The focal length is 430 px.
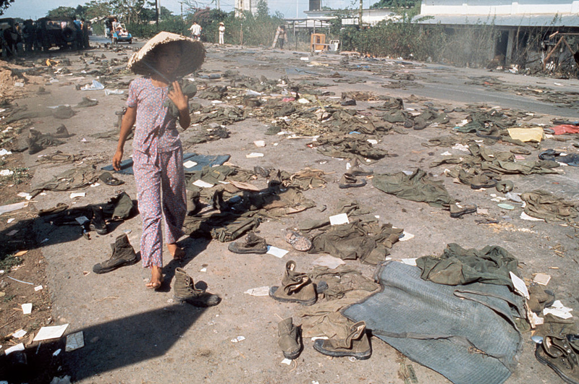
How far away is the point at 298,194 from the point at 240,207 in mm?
783

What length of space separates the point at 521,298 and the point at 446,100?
947 centimetres

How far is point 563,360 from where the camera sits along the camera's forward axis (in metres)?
2.70

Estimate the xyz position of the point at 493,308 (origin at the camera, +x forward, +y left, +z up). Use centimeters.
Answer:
(301, -145, -83)

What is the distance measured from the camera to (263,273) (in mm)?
3807

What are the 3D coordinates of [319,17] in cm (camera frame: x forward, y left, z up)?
(5003, -353, 2051)

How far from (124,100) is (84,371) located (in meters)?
10.7

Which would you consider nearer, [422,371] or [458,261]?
[422,371]

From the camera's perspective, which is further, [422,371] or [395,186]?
[395,186]

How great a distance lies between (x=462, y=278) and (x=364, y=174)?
3.05 meters

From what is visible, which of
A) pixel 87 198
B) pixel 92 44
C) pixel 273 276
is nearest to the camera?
pixel 273 276

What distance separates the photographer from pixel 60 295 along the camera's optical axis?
11.5ft

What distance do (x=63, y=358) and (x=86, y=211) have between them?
96.1 inches

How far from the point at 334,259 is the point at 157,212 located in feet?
5.48

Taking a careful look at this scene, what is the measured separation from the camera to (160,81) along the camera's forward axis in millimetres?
3473

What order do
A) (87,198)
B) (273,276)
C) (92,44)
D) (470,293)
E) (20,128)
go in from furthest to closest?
(92,44) > (20,128) > (87,198) > (273,276) > (470,293)

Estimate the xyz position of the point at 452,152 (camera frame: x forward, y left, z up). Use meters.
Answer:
(7.22, -2.77, 0.68)

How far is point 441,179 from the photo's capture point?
19.8 ft

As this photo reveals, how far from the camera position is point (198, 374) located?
2678 mm

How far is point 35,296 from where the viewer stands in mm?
3506

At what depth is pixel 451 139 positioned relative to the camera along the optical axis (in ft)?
25.4

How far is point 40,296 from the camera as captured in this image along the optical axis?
3.49 metres

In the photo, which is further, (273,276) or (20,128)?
(20,128)
